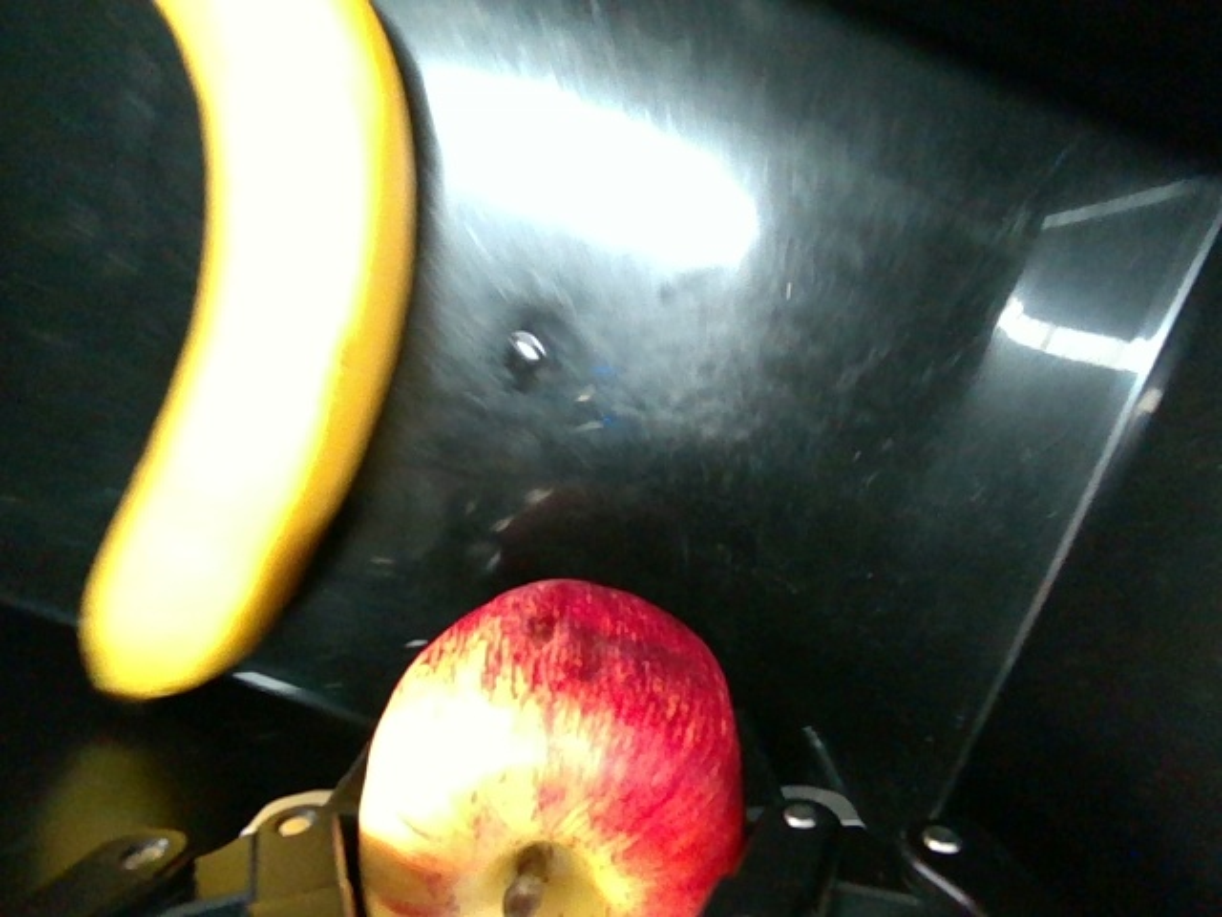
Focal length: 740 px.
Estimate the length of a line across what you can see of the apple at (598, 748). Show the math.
True size ≈ 5.8 cm
Edges: (371, 748), (737, 748)
Size in the image = 737 − 371 = 366 px
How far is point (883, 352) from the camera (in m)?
0.184
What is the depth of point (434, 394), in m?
0.185
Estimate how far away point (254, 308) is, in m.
0.144
